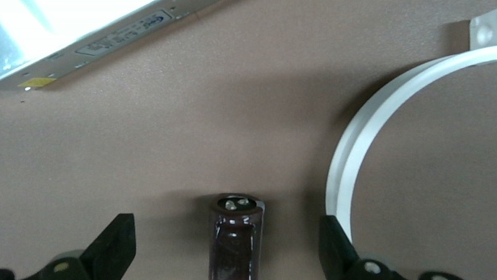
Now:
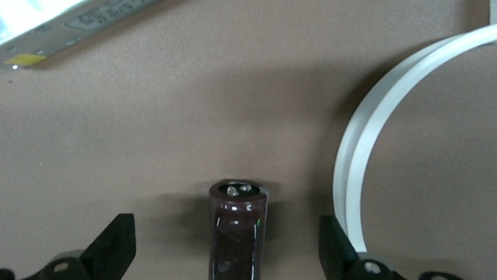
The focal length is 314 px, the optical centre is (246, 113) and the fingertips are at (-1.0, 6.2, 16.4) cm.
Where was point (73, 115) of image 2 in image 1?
[80, 132]
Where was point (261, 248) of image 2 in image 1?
[258, 257]
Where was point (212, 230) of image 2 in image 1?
[212, 241]
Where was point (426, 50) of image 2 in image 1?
[412, 71]
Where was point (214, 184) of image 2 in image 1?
[214, 196]
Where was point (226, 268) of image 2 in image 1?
[225, 277]
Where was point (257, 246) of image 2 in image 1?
[254, 256]
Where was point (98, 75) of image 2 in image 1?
[104, 95]
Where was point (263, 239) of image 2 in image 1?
[259, 248]
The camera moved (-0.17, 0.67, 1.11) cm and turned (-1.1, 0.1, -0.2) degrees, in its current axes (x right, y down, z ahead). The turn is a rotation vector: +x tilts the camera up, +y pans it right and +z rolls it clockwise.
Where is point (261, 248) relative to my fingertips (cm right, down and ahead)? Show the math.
Match in image 1: (258, 257)
Lens distortion: small
Corrected for the turn = (258, 257) rotated by (1.1, -0.1, 0.2) degrees = (257, 250)
Disparity in x = 257 - 261 = -4 px, too small to triangulate
Depth: about 15.7 cm
Right of the camera = (x - centre x) * depth / focal length = (261 - 246) * 15.7 / 314 = 0.8 cm
Down from the camera = (y - centre y) * depth / focal length = (248 - 113) * 15.7 / 314 = 6.8 cm
From the fingertips = (right, down, depth) - fingertips = (0.8, 6.8, 15.7) - (-1.0, 6.2, 16.4) = (1.8, 0.6, -0.7) cm
Between the fingers? yes
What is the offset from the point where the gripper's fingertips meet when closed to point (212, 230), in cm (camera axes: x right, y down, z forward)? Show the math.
Match in image 1: (212, 241)
Lens distortion: small
Corrected for the turn = (212, 241) rotated by (1.1, -0.1, 0.2) degrees = (211, 234)
Disparity in y = 234 - 230 = 4 px, too small to triangulate
Depth: about 15.4 cm
Right of the camera = (x - centre x) * depth / focal length = (212 - 246) * 15.4 / 314 = -1.7 cm
Down from the camera = (y - centre y) * depth / focal length = (230 - 113) * 15.4 / 314 = 5.7 cm
From the fingertips = (right, down, depth) - fingertips = (-1.7, 5.7, 15.4) - (-1.0, 6.2, 16.4) = (-0.7, -0.5, -1.0) cm
Between the fingers? yes
